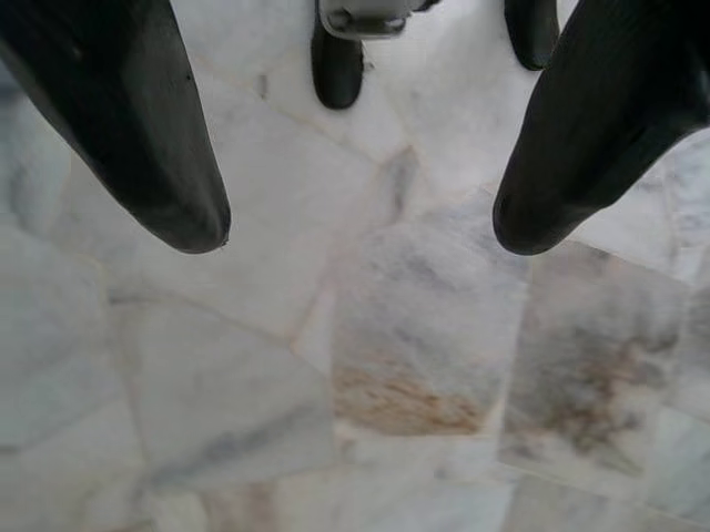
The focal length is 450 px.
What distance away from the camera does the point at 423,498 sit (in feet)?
2.65

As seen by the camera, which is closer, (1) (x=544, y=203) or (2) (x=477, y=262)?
(1) (x=544, y=203)

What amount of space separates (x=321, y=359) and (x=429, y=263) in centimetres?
22.8

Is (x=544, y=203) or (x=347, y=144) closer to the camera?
(x=544, y=203)

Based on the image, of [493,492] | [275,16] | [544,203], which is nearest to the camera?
[544,203]

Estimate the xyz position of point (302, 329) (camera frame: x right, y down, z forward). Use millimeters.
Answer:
(-83, 106, 694)

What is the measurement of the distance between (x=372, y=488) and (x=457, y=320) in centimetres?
33.5

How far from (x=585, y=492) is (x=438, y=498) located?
0.944ft

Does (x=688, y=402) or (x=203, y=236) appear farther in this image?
(x=688, y=402)

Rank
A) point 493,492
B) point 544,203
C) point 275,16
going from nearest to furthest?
point 544,203, point 275,16, point 493,492

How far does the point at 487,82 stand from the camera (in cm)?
66.5

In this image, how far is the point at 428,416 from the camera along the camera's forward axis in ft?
2.50

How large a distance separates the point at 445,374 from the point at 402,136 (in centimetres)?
38.9

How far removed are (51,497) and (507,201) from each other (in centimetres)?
109.5

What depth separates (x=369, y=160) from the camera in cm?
65.3

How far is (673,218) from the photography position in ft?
2.58

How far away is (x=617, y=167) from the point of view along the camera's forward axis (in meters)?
0.07

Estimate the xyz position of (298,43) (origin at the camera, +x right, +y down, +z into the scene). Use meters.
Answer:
(-0.077, -0.290, 0.601)

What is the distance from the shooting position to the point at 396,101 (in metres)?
0.64

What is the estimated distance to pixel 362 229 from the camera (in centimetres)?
67.3

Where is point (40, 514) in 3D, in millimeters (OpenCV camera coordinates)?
(-606, 488, 864)

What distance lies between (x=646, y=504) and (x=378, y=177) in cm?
82.7

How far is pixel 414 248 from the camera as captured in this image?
0.69 m
